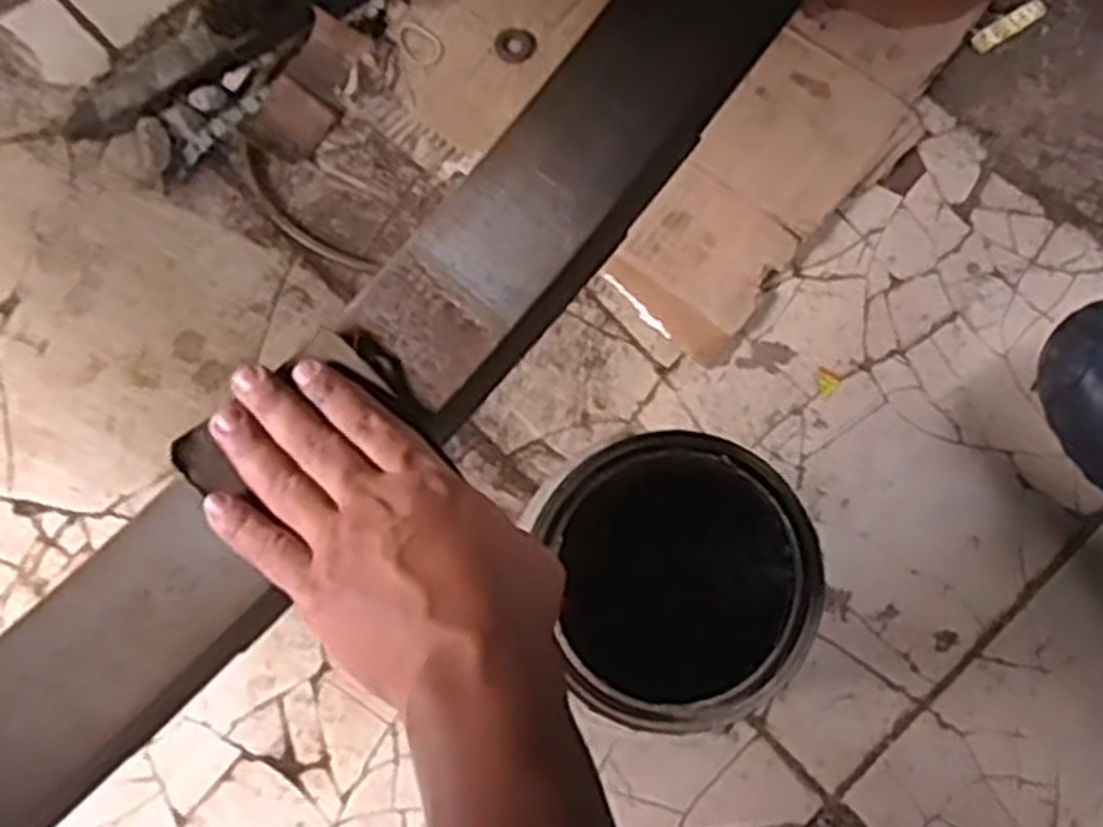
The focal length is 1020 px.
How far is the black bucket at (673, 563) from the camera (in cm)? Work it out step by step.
Opposite edges: (673, 430), (673, 734)
Real size ≈ 17.6 cm
Size in the image = 734 - 430 = 304 px
Distance = focal length · real size / size in the image = 1020 · 17.6 / 304 = 59.1 cm
